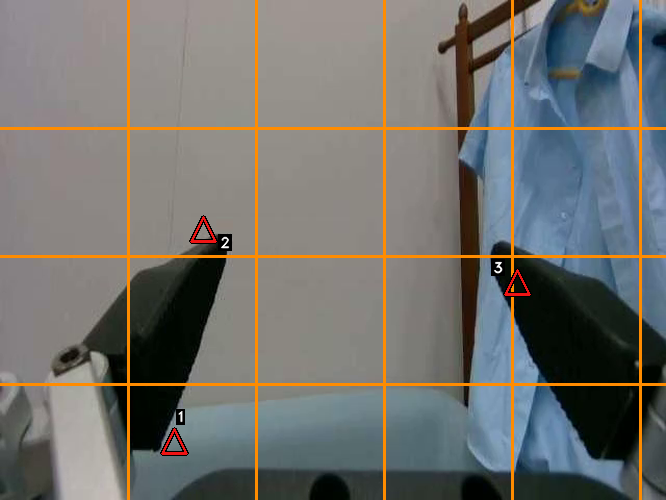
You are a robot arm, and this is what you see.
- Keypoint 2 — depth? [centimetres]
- 64.6 cm from the camera.
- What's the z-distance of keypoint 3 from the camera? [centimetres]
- Keypoint 3 sits about 11.5 cm away.
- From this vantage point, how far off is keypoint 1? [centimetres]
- Roughly 52.3 cm from the viewpoint.
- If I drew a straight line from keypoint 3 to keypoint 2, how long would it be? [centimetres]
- Close to 61.4 cm.
